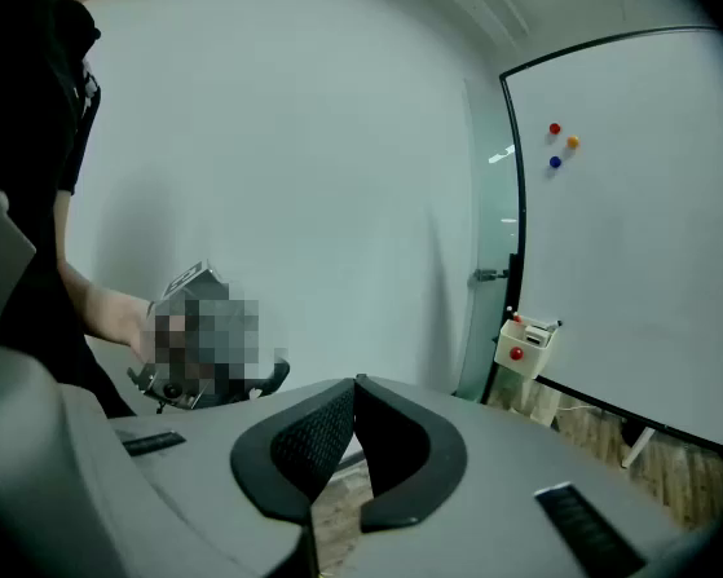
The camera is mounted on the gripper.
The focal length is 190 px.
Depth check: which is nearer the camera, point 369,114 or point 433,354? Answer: Point 369,114
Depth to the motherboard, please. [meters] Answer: No motherboard in this image
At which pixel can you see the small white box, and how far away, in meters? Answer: 530,342, 0.358 m
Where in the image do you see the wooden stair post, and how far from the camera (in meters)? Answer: No wooden stair post visible
